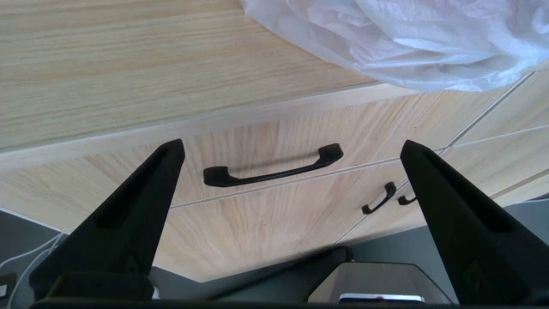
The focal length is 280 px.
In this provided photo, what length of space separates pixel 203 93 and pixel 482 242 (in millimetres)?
149

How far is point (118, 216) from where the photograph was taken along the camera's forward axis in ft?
0.283

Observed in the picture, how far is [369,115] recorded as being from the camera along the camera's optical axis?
0.743ft

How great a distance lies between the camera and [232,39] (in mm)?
171

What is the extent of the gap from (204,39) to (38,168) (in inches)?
5.28

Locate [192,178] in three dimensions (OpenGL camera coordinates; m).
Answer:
(-0.072, -0.019, -0.248)

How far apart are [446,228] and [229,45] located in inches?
5.74

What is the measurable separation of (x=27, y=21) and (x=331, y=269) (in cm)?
93.5

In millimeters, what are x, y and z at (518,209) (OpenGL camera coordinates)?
(978, -209, -1142)

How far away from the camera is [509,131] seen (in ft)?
1.153

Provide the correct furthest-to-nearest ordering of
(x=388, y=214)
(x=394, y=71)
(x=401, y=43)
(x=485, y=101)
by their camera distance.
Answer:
(x=388, y=214) > (x=485, y=101) > (x=394, y=71) > (x=401, y=43)

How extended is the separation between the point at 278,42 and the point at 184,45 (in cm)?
5.6

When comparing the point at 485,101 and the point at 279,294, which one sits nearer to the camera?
the point at 485,101

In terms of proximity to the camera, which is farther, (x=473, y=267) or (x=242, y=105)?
(x=242, y=105)

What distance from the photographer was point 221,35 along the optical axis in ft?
0.557

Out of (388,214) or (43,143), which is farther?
(388,214)

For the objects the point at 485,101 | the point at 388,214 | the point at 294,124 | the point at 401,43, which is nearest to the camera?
the point at 401,43

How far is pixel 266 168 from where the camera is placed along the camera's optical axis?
0.267 metres

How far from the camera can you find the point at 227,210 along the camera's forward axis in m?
0.343

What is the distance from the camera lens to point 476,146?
0.368 m

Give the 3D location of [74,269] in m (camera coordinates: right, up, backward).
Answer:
(-0.047, -0.027, -0.066)

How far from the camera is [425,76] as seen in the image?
180 mm

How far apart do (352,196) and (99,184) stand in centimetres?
33.3
